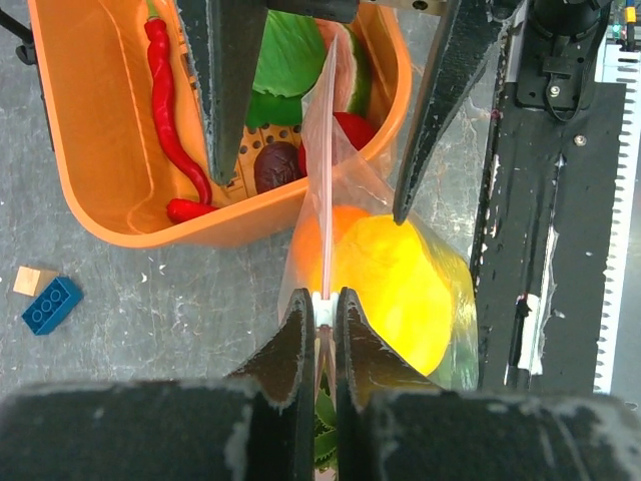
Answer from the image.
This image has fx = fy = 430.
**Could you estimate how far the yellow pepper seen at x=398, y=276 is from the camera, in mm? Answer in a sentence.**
The yellow pepper seen at x=398, y=276 is at a depth of 197 millimeters.

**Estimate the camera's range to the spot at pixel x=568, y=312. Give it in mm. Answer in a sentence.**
The depth of the spot at pixel x=568, y=312 is 390 millimeters.

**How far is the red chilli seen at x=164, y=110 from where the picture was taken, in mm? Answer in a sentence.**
The red chilli seen at x=164, y=110 has a depth from the camera of 477 millimeters.

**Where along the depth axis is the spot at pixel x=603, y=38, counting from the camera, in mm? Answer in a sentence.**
Looking through the camera, the spot at pixel x=603, y=38 is about 413 millimeters away.

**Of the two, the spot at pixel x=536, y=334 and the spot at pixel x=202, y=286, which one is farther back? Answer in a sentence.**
Out of the spot at pixel x=536, y=334 and the spot at pixel x=202, y=286, the one further from the camera is the spot at pixel x=202, y=286.

